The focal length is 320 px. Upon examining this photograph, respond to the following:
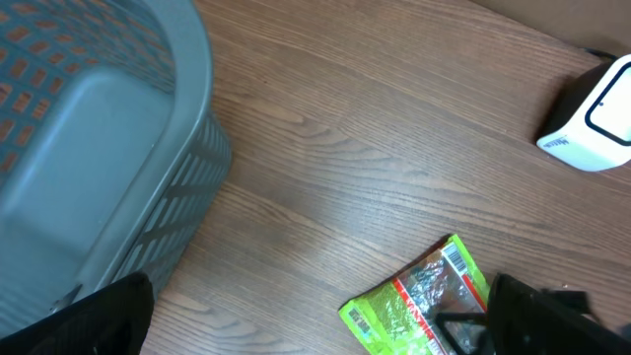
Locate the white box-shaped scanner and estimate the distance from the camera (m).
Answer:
[596, 112], 0.380 m

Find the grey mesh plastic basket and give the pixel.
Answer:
(182, 201)

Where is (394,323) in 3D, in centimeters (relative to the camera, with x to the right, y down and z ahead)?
(9.7, 18.5, 40.8)

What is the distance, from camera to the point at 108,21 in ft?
0.863

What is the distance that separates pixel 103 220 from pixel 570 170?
647 millimetres

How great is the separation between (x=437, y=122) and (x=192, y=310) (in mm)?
419

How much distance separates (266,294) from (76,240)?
26.5 cm

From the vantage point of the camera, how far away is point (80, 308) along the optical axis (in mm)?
69

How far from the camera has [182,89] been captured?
0.522 ft

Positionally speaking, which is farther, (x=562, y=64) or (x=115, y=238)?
(x=562, y=64)

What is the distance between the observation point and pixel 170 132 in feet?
0.523

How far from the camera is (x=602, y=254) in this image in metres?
0.440

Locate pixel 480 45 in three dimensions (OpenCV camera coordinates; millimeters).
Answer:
(232, -191, 454)

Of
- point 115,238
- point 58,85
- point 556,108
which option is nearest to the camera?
point 115,238

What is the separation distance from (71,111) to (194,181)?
0.980 feet

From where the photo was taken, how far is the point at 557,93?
0.452 m

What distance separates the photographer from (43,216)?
424 millimetres

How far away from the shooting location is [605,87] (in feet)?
1.240

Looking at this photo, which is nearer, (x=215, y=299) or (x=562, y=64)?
(x=215, y=299)
